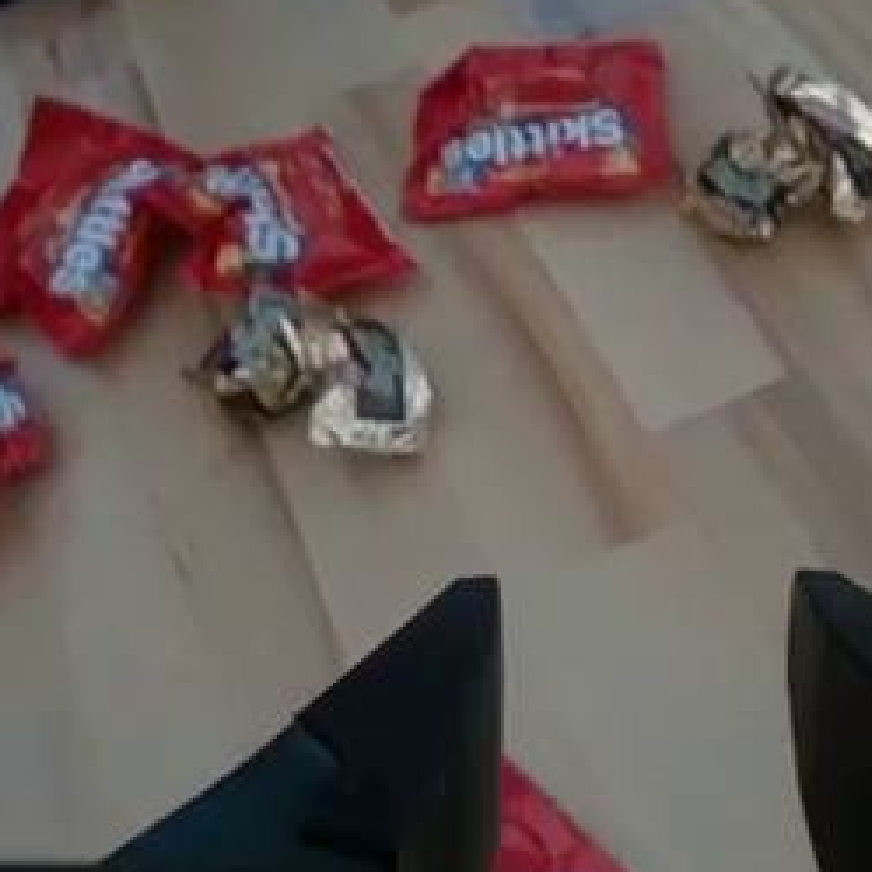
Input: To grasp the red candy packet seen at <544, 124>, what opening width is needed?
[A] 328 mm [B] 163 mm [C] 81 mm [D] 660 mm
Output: [C] 81 mm
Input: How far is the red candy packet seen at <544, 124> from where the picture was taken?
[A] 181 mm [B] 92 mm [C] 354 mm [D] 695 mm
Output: [C] 354 mm
